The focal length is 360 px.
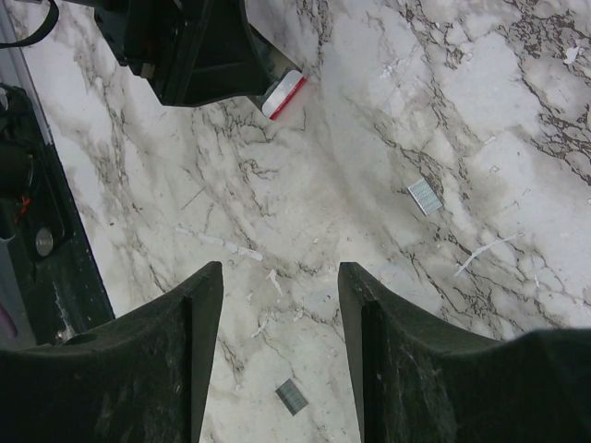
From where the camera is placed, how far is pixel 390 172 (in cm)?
23.3

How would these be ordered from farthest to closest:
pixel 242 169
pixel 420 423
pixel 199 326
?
pixel 242 169, pixel 199 326, pixel 420 423

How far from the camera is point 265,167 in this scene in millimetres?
274

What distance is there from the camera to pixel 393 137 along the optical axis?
9.15 inches

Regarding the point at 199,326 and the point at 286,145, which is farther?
the point at 286,145

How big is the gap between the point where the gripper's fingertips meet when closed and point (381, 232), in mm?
106

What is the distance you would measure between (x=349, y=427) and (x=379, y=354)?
192mm

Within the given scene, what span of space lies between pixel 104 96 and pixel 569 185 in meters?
0.388

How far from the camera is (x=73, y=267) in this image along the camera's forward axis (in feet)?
1.227

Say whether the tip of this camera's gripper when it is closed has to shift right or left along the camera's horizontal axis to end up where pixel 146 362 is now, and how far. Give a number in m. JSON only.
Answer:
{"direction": "left", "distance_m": 0.022}

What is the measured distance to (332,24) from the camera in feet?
0.825

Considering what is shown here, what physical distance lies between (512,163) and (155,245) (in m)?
0.280

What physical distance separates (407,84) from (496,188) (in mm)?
84

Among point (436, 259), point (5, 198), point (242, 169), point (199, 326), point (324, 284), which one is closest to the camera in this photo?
point (199, 326)

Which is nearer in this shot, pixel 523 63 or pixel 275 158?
pixel 523 63

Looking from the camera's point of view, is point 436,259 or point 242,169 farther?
point 242,169

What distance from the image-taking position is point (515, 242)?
7.96 inches

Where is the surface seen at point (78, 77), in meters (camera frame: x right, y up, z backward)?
(-0.229, 0.152, -0.375)

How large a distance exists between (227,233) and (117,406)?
0.232 meters

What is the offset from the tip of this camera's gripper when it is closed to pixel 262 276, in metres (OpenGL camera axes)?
(-0.019, -0.022, -0.125)

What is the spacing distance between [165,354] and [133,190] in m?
0.290

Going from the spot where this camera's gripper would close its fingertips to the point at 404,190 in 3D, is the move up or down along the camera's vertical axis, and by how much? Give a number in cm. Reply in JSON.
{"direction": "up", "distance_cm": 3.9}

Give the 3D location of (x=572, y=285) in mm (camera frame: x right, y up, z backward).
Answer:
(146, -33, -190)

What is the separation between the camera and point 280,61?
0.867 ft

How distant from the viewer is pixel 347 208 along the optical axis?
246 mm

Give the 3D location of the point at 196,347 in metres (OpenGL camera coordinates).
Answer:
(-0.029, -0.036, -0.105)

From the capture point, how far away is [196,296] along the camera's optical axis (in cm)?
10.6
